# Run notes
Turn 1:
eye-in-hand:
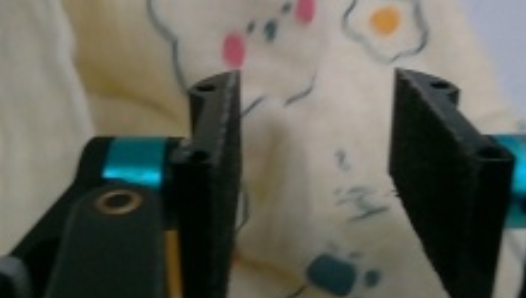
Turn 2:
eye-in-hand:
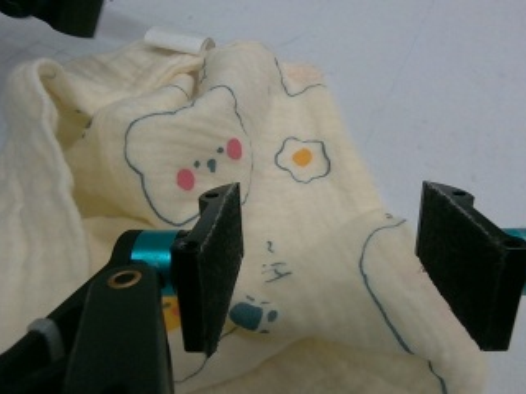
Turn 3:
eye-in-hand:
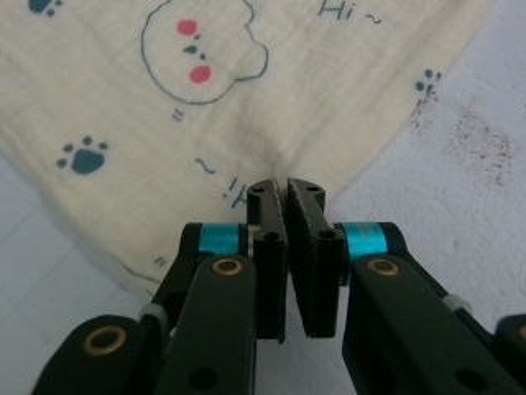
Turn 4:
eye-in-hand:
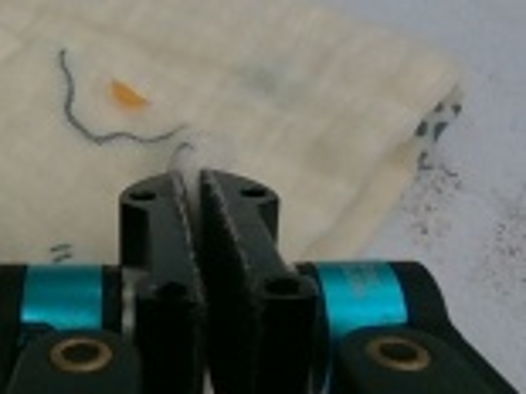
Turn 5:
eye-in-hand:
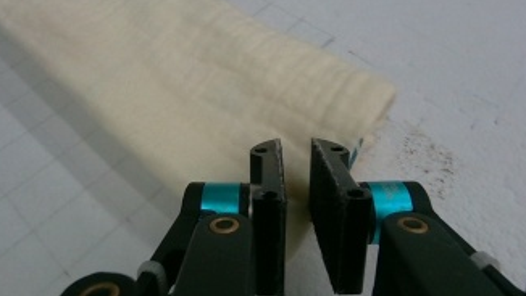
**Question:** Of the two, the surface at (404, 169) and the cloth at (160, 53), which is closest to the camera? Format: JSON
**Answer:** {"estimate": "surface at (404, 169)"}

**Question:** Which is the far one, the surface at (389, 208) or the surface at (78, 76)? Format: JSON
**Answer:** {"estimate": "surface at (78, 76)"}

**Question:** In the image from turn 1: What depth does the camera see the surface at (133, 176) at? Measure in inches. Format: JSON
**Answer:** {"estimate_in": 3.0}

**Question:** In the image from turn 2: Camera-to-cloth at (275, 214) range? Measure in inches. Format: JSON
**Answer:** {"estimate_in": 5.9}

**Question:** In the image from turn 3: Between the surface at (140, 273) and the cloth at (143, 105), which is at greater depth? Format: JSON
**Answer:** {"estimate": "cloth at (143, 105)"}

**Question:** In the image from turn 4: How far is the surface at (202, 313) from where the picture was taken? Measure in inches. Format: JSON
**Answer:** {"estimate_in": 3.1}

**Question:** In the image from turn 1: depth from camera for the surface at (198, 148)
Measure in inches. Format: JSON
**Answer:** {"estimate_in": 3.0}

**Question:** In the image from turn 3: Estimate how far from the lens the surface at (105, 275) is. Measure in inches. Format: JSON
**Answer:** {"estimate_in": 4.2}

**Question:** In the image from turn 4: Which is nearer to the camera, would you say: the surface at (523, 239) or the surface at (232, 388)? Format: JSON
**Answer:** {"estimate": "surface at (232, 388)"}

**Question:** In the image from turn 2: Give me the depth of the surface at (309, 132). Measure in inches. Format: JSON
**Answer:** {"estimate_in": 6.8}

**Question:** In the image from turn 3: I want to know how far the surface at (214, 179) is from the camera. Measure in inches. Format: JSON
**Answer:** {"estimate_in": 4.8}

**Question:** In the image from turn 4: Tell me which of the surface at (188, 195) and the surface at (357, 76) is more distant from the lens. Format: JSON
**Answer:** {"estimate": "surface at (357, 76)"}

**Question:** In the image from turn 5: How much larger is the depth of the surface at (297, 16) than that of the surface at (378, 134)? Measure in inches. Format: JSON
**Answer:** {"estimate_in": 1.5}

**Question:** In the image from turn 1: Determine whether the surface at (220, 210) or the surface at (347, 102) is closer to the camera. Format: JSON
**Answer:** {"estimate": "surface at (220, 210)"}

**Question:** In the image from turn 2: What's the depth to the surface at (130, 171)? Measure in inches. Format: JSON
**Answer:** {"estimate_in": 5.0}

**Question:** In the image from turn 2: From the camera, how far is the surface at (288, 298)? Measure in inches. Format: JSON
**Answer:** {"estimate_in": 4.6}

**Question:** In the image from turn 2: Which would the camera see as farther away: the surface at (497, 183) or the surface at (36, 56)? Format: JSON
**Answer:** {"estimate": "surface at (36, 56)"}

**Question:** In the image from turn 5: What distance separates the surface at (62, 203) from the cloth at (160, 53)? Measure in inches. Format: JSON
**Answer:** {"estimate_in": 2.9}

